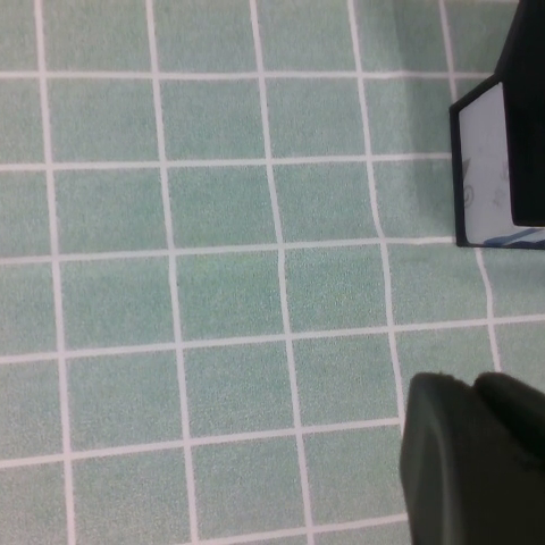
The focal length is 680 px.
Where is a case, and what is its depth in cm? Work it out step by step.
Location: (509, 158)
Endpoints: (510, 27), (510, 248)
Size in the image = 248 - 27 = 221 px
Real size ≈ 9.2 cm
Depth = focal length · real size / size in the image = 680 · 9.2 / 221 = 28.3 cm
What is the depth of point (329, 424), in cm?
27.9
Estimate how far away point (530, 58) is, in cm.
27.8
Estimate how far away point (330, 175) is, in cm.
29.7
